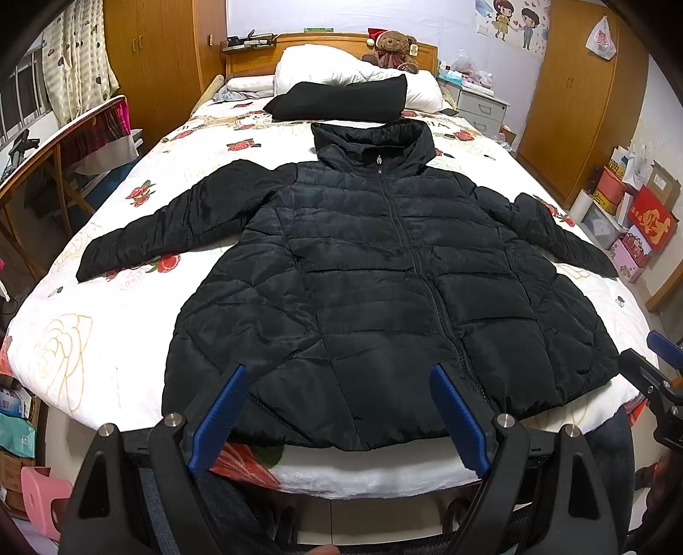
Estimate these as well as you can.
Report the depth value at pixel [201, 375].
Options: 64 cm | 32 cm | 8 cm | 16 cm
16 cm

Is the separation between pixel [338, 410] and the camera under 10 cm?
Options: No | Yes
No

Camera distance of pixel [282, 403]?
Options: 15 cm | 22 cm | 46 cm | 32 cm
15 cm

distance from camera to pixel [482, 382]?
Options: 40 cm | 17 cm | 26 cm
17 cm

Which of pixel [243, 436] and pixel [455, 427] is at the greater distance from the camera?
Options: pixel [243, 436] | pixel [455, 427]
pixel [243, 436]

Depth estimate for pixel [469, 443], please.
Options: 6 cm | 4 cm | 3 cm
6 cm

